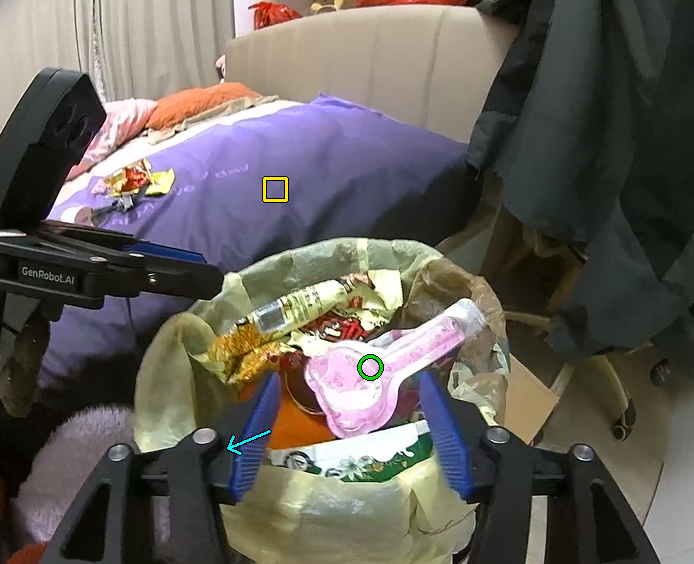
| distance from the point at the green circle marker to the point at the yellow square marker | 30.4 centimetres |
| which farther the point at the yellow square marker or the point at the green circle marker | The point at the yellow square marker |
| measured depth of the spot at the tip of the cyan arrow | 7.1 centimetres |
